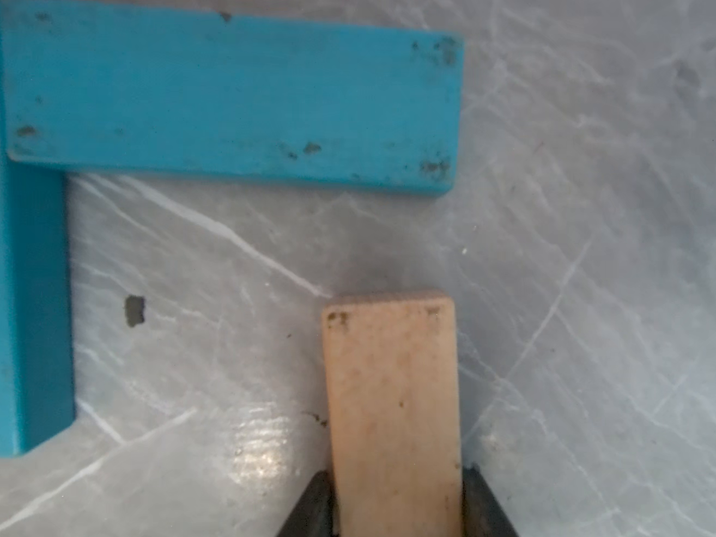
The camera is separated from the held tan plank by 3.1 inches.
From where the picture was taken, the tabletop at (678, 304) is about 3.8 inches away.
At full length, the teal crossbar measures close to 3.5 inches.
